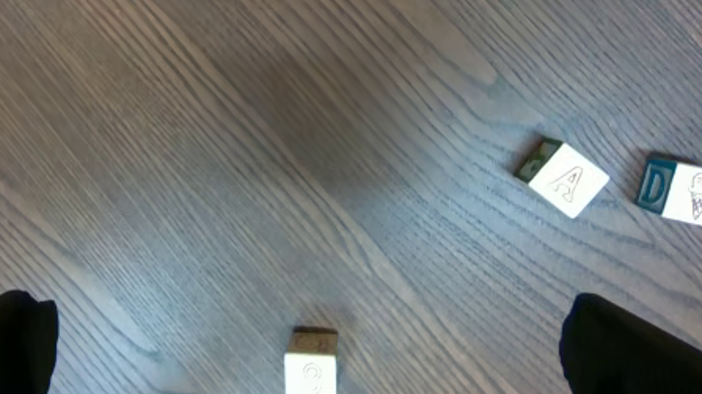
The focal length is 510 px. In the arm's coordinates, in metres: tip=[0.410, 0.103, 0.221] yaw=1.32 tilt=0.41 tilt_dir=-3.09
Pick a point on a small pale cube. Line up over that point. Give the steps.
Small pale cube: at (310, 358)
Going straight down, the gripper lands at: (333, 174)
Offset right in the image ≈ -0.011 m
Offset up in the image ≈ -0.107 m
Image right, in the arm's axes = (cos(yaw), sin(yaw)) = (cos(1.32), sin(1.32)) = (0.248, 0.969)
Image up, in the arm's axes = (-sin(yaw), cos(yaw)) = (-0.969, 0.248)
Move = offset right × image right + offset up × image up = -0.011 × (0.248, 0.969) + (-0.107) × (-0.969, 0.248) = (0.101, -0.037) m
Target = tip + move = (0.410, 0.103) + (0.101, -0.037) = (0.511, 0.066) m
Distance to move = √(0.101² + (-0.037)²) = 0.108 m
Lined up already (within 0.02 m)? 0.108 ≥ 0.02, so no
